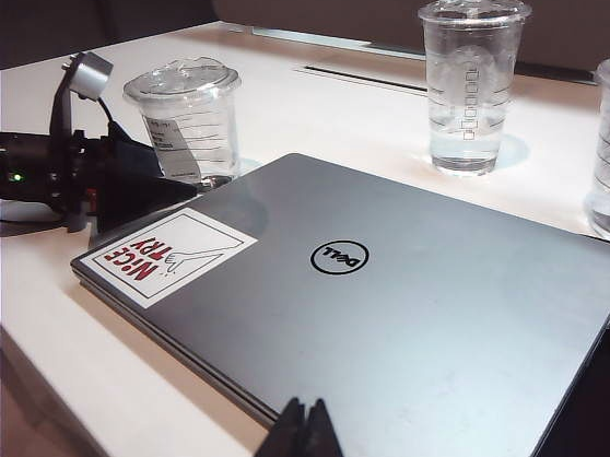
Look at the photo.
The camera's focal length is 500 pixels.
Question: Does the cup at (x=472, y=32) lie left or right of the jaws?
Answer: right

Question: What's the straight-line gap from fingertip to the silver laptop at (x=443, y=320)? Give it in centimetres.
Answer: 19.5

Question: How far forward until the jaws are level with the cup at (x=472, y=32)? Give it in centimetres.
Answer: 36.2

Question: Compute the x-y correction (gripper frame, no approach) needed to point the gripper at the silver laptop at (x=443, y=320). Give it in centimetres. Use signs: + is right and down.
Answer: (5.5, 11.1)

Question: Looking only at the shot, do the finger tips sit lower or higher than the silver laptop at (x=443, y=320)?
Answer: lower

